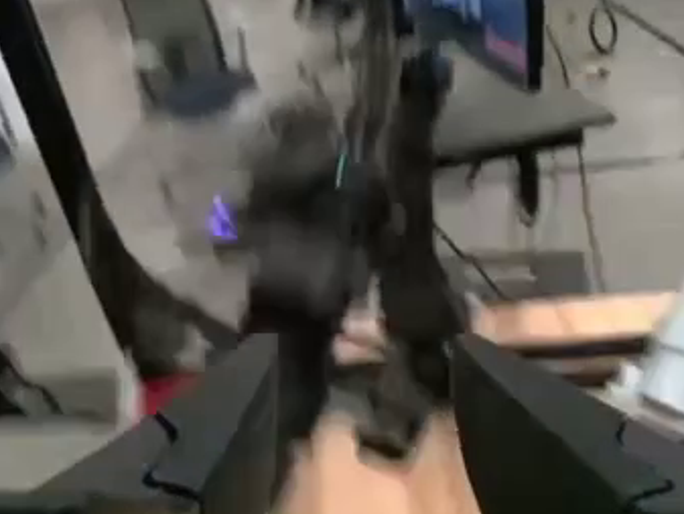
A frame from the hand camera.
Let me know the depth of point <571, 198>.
2.82 m
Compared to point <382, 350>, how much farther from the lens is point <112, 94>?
3.47 m
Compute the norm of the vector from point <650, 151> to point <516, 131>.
2.25 m
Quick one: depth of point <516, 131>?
1.13 m
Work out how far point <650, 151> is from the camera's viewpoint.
3.07 m
